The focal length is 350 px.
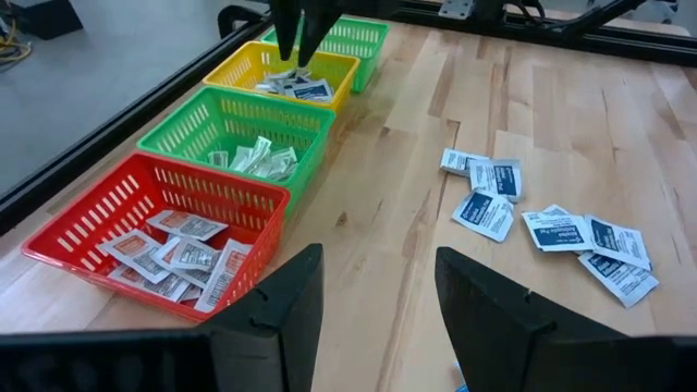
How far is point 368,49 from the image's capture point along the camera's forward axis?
0.531 metres

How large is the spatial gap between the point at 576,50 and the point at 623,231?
432 mm

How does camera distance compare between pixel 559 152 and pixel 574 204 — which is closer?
pixel 574 204

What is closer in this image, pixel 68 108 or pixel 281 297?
pixel 281 297

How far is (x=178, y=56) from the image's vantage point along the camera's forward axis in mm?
2455

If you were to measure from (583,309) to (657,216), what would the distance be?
157mm

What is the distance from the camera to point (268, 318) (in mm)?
63

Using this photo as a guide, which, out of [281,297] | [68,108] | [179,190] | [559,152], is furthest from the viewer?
[68,108]

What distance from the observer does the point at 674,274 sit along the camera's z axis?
1.013 feet

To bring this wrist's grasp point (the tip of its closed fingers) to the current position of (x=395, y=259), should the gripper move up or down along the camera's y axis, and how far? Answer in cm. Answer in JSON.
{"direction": "down", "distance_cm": 3.2}

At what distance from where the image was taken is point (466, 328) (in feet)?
0.276

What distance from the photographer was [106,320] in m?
0.268

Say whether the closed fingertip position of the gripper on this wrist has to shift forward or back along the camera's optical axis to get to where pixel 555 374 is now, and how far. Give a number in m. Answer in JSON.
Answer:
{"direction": "back", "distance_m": 0.055}

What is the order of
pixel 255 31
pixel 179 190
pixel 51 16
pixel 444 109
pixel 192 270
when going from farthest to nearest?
pixel 51 16 → pixel 255 31 → pixel 444 109 → pixel 179 190 → pixel 192 270

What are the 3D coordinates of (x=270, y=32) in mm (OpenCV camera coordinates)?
(-114, -243, 498)

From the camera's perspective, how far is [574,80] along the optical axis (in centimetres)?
54.0

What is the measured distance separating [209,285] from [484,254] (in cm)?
23.6

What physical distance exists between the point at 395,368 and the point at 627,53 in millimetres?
652

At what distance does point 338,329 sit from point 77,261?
0.211 m

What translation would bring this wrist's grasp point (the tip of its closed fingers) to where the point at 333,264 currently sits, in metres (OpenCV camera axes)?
(-0.026, 0.035, 0.206)

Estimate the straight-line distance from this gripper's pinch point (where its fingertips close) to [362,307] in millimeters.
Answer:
193

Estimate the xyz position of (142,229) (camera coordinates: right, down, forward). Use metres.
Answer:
(-0.188, 0.023, 0.316)

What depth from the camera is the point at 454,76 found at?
1.771ft

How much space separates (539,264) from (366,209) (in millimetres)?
167

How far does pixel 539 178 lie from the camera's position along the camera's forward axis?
391mm

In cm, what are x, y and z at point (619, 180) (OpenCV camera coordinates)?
(29.8, -2.6, 38.8)

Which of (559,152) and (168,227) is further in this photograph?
(559,152)
